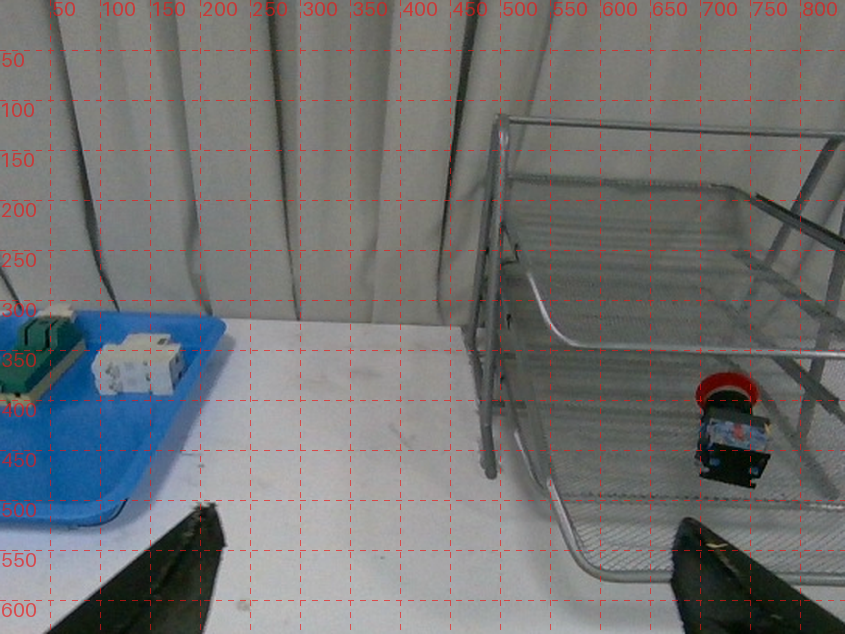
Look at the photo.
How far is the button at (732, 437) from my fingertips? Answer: Roughly 344 millimetres.
